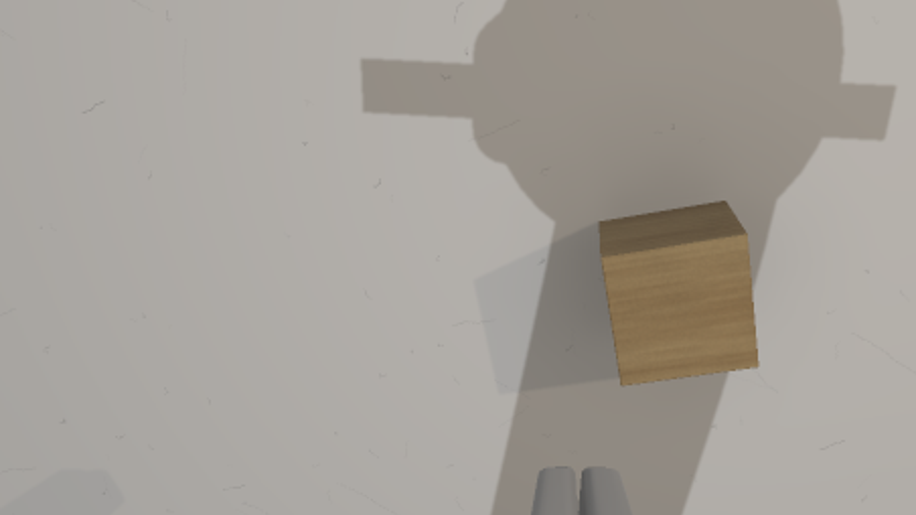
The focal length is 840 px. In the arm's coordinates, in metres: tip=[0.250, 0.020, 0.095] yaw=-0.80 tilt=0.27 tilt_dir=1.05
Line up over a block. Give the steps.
Block: pixel (679, 292)
Spot straight below the gripper: (581, 252)
Gap right in the image ≈ 0.023 m
Gap up in the image ≈ 0.001 m
Image right, in the arm's axes = (cos(yaw), sin(yaw)) = (cos(-0.80), sin(-0.80)) = (0.697, -0.717)
Image up, in the arm's axes = (-sin(yaw), cos(yaw)) = (0.717, 0.697)
Move = gap right * image right + gap up * image up = 0.023 * (0.697, -0.717) + 0.001 * (0.717, 0.697) = (0.017, -0.016) m
Target = tip + move = (0.250, 0.020) + (0.017, -0.016) = (0.267, 0.004) m
Distance to move = sqrt(0.017^2 + (-0.016)^2) = 0.023 m
Lined up already (within 0.02 m)? 0.023 >= 0.02, so no
